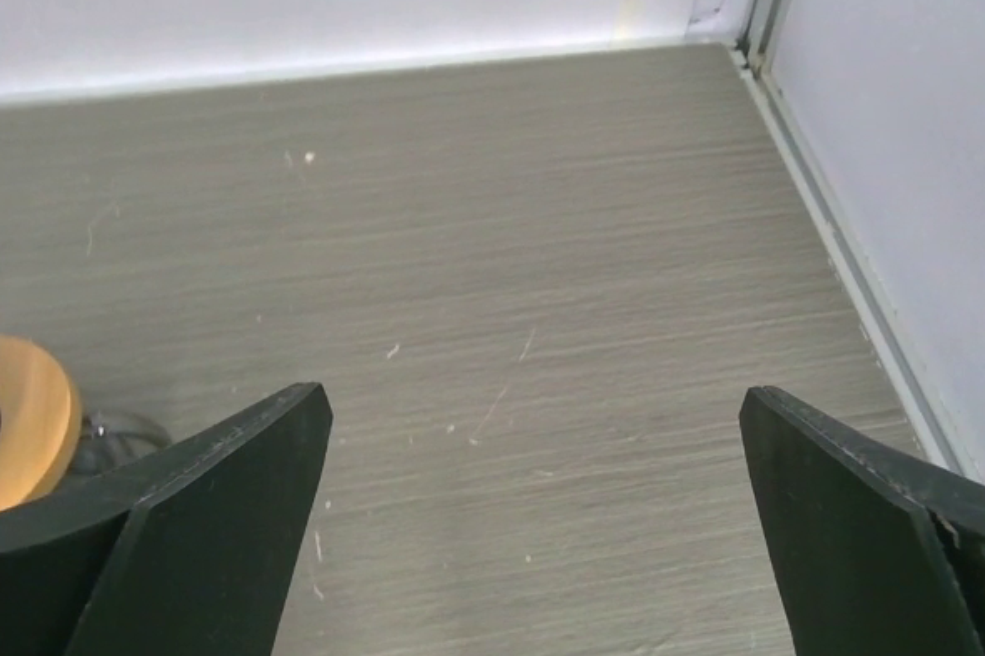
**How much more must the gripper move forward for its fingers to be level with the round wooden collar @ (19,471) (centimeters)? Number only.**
7.5

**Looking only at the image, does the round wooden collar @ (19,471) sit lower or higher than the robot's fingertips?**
lower

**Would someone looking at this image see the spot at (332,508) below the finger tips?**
yes

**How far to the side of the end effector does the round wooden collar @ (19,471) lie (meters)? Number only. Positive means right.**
-0.239

